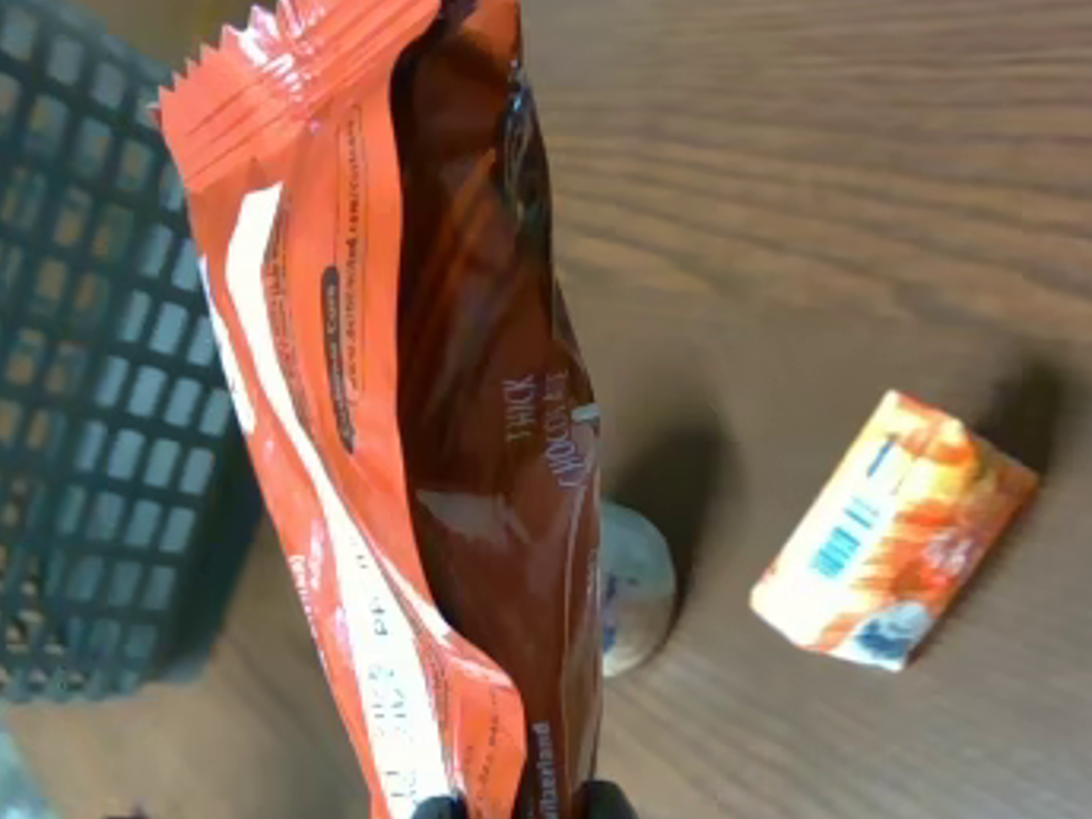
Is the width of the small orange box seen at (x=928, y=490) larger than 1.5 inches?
yes

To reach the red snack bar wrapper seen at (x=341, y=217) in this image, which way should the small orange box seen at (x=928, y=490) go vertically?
up

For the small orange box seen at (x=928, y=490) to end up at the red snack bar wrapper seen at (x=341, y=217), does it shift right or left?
left

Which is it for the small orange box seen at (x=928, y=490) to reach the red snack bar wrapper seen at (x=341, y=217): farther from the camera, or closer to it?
closer

